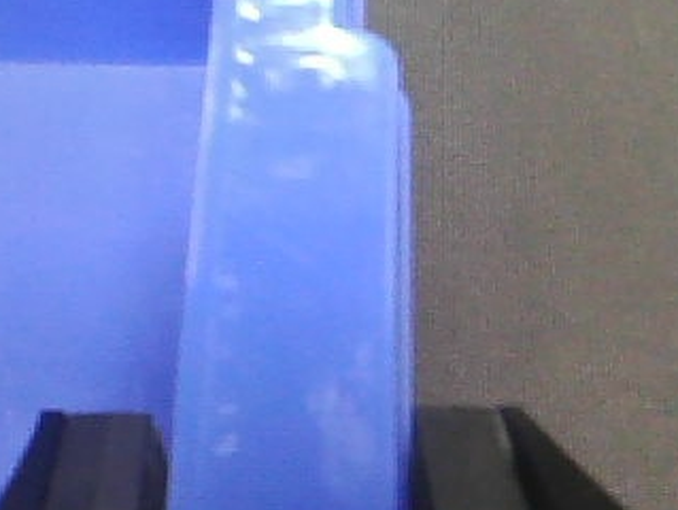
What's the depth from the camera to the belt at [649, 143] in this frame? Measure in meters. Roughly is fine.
0.48 metres
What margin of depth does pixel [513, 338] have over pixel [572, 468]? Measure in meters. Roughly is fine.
0.32 metres
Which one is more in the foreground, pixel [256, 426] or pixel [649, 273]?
pixel [256, 426]
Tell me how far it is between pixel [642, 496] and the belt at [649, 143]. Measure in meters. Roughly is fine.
0.16 metres
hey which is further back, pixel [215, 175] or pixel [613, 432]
pixel [613, 432]
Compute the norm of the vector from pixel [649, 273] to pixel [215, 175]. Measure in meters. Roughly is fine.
0.36 metres
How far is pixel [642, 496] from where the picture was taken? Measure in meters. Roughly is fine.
0.40 metres
